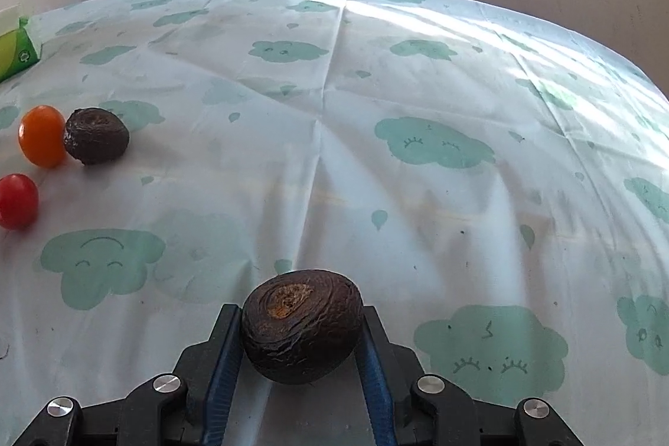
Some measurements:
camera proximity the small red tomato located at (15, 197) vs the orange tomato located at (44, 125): small red tomato
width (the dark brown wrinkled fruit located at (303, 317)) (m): 0.04
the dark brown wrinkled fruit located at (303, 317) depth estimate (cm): 10
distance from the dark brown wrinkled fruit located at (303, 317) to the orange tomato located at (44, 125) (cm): 19
